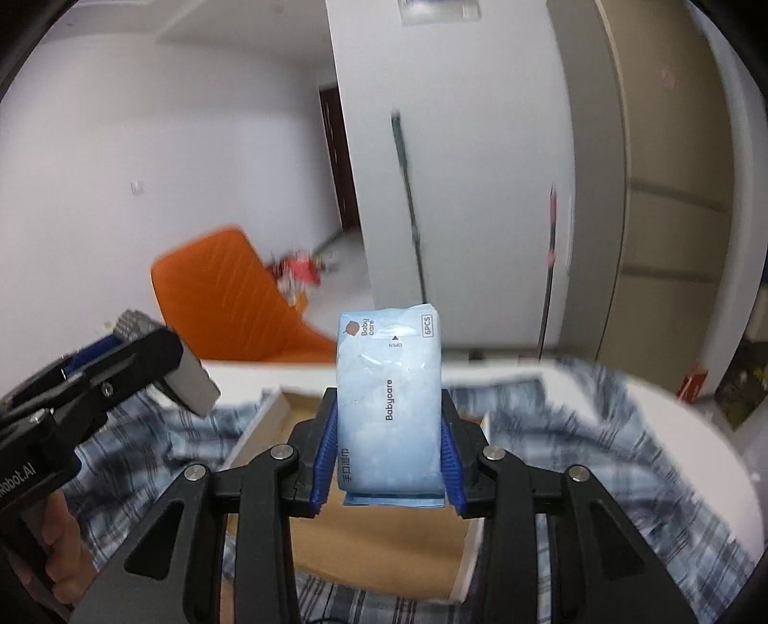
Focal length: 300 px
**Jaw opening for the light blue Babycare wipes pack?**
0.037 meters

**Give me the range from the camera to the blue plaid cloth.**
0.252 meters

